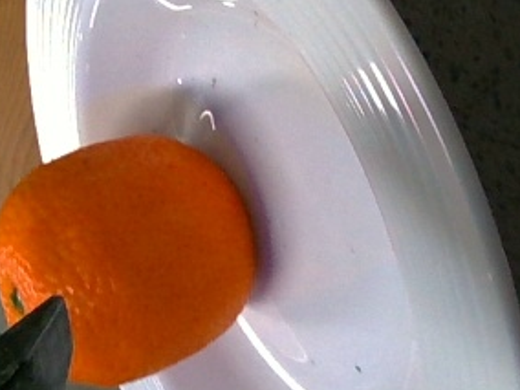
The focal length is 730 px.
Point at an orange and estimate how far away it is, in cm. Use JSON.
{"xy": [130, 226], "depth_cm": 18.9}
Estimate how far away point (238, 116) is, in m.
0.20
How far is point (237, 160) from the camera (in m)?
0.21
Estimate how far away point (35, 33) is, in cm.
24.2
